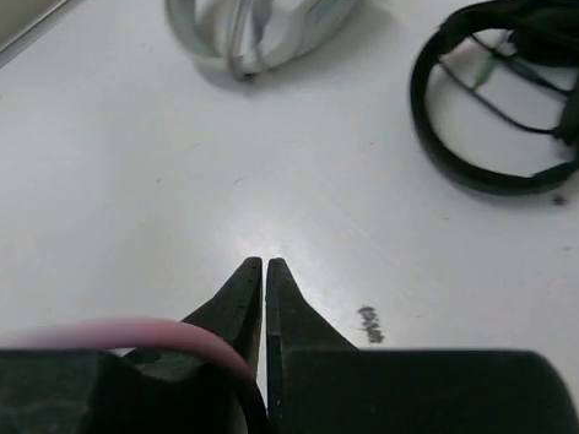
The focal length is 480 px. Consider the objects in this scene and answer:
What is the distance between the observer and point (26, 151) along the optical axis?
52.3 centimetres

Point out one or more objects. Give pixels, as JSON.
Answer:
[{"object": "tangled cord", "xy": [539, 79]}, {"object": "pink cable", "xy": [168, 336]}]

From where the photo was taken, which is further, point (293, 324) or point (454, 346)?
point (454, 346)

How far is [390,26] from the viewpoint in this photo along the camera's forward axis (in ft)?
1.521

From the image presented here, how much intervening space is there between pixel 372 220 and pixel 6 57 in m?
0.526

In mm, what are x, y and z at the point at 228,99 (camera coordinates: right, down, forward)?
(-61, -117, 478)

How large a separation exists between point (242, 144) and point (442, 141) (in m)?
0.182

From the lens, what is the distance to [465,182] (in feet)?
1.198

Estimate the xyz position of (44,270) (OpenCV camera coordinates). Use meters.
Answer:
(-0.232, 0.051, 0.452)

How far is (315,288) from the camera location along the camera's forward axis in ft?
1.243

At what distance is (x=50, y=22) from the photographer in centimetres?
61.0

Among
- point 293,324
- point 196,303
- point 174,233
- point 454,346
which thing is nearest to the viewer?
point 293,324

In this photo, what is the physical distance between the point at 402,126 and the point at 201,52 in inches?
8.19

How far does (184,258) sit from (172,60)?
0.768 feet

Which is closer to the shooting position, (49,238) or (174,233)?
(174,233)

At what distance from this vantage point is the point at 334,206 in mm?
403

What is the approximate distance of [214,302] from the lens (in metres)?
0.105

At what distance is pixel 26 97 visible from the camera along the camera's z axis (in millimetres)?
561
